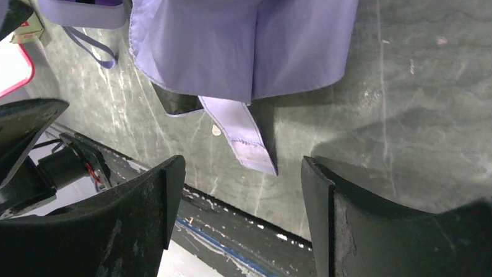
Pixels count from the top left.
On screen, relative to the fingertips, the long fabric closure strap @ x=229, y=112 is higher.
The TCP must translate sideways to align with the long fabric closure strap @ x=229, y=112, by 8 mm to the left.
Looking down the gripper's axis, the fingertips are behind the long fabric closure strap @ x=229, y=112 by 25 mm.
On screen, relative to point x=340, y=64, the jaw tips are lower.
